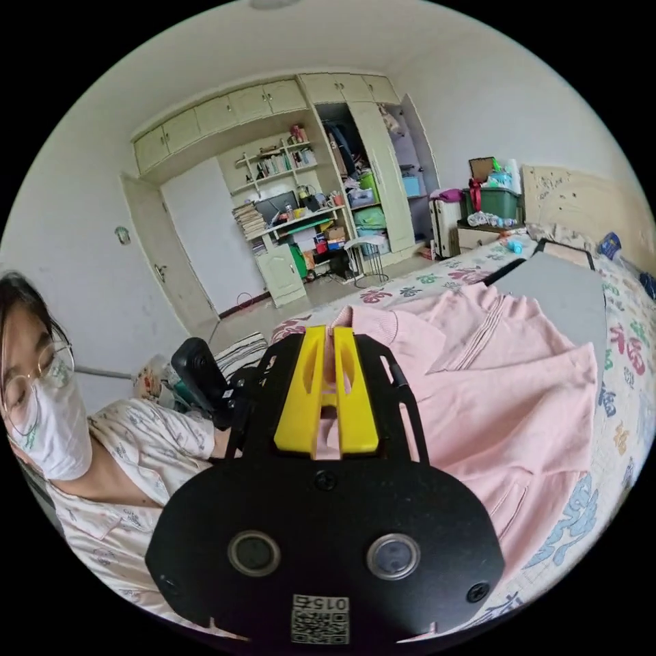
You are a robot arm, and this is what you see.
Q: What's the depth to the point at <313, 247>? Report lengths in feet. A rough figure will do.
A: 9 feet
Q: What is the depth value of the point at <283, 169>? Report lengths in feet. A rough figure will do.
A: 7 feet
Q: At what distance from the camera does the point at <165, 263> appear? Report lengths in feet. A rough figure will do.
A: 6 feet
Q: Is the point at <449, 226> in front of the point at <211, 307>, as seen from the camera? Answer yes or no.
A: yes
